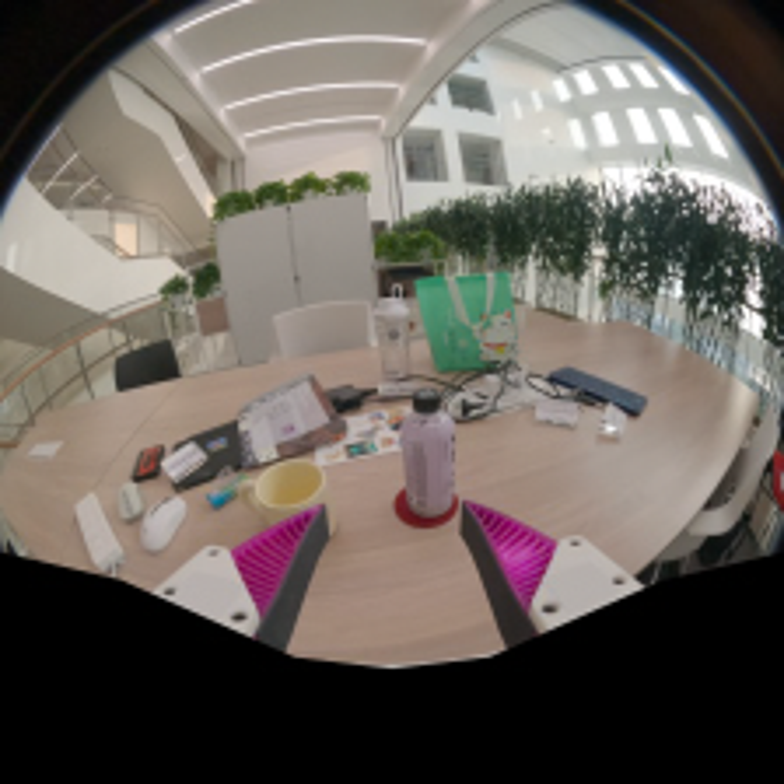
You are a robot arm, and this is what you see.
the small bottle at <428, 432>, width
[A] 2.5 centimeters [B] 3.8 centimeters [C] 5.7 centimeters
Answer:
C
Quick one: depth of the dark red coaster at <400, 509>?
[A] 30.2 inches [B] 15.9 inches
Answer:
B
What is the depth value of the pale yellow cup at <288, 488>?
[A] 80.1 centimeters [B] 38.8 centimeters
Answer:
B
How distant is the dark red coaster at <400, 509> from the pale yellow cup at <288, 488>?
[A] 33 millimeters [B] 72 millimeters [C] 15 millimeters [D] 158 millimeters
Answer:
D
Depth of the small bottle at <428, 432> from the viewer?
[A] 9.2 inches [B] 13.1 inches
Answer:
B
